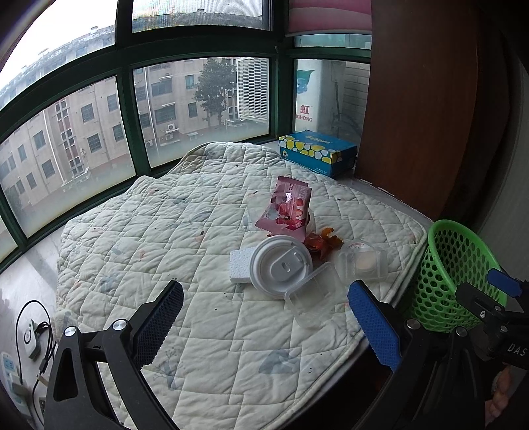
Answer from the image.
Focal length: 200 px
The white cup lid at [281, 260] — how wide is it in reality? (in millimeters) ~92mm
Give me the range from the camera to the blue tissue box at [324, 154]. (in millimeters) ~542mm
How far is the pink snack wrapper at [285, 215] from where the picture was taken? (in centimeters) ~33.4cm
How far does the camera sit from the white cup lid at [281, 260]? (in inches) ~11.0in
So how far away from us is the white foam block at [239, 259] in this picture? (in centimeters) ~32.0cm
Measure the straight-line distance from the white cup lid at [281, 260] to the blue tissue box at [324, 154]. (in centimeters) ~39.2cm
